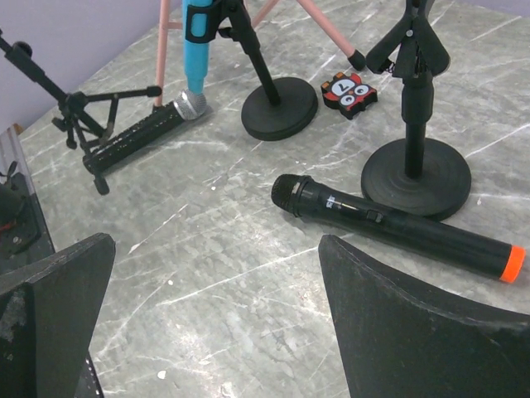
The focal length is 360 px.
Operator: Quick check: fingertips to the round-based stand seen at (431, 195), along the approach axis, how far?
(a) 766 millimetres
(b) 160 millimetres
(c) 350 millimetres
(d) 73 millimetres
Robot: (b)
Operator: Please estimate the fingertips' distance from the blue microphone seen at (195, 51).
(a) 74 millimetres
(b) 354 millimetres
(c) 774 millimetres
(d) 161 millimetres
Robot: (b)
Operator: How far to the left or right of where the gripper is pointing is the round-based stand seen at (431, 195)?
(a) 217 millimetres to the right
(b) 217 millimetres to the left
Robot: (a)
